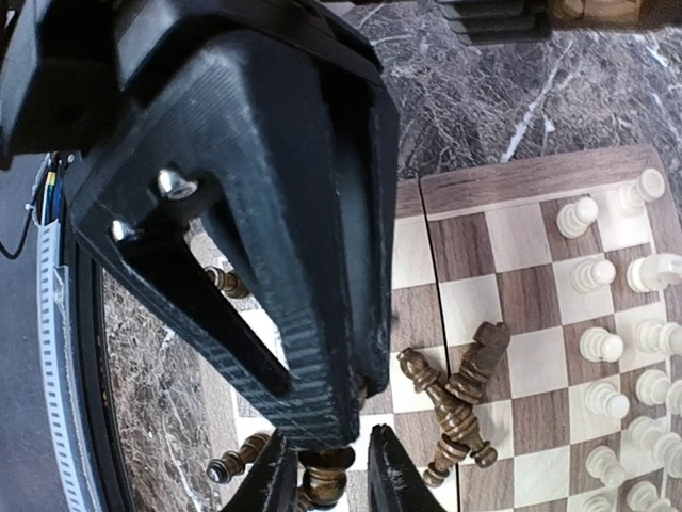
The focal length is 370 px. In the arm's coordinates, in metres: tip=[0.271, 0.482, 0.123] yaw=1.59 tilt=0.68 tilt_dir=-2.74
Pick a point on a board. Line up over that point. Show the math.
Board: pixel (482, 255)
Where the gripper would land: (332, 442)
Offset right in the image ≈ 0.051 m
Offset up in the image ≈ 0.063 m
Image right, in the arm's axes = (cos(yaw), sin(yaw)) = (cos(1.59), sin(1.59)) = (-0.019, 1.000)
Image up, in the arm's axes = (-sin(yaw), cos(yaw)) = (-1.000, -0.019)
Move = offset right · image right + offset up · image up = 0.051 · (-0.019, 1.000) + 0.063 · (-1.000, -0.019) = (-0.064, 0.050) m
New position = tip + move = (0.271, 0.482) + (-0.064, 0.050) = (0.207, 0.532) m
Distance to move = √((-0.064)² + 0.050²) = 0.081 m
Lined up before moving (within 0.02 m)? 0.081 ≥ 0.02, so no
